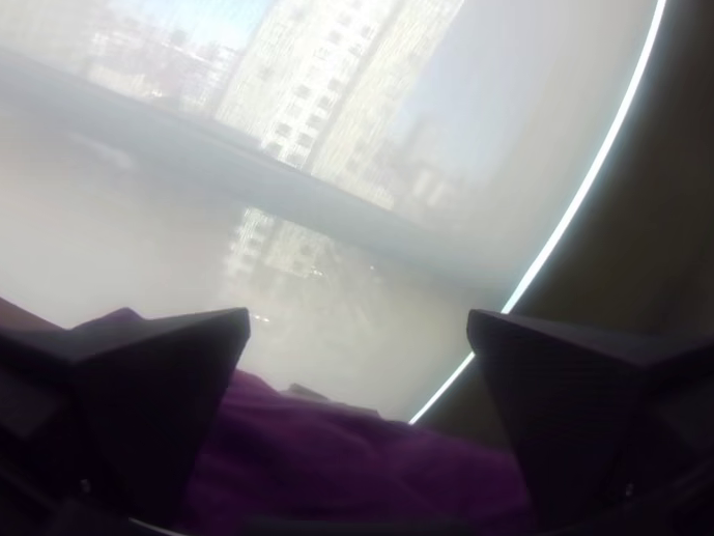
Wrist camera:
Q1. nearer the camera? pixel (553, 442) or pixel (165, 218)
Reply in plain English.
A1. Pixel (553, 442), by the look of it.

Q2. Judging from the image, how far is pixel (219, 175) from pixel (640, 45)? Reply in plain English.
A2. Best guess: 76.1 centimeters.

Q3. Is distance camera to pixel (640, 45) smaller than 31 centimeters? Yes or no?
A3. No.

Q4. Give me the depth of pixel (663, 244). Reply in plain English.
A4. Close to 43.3 centimeters.

Q5. What's the camera depth reading for pixel (219, 175)? Reply in plain English.
A5. I'd say 39.0 centimeters.

Q6. How far does pixel (525, 74) lie from the point of view of this shot? Reply in plain English.
A6. That's 41.0 centimeters.

Q7. Quick one: depth of pixel (164, 190)? Reply in plain English.
A7. I'd say 37.7 centimeters.

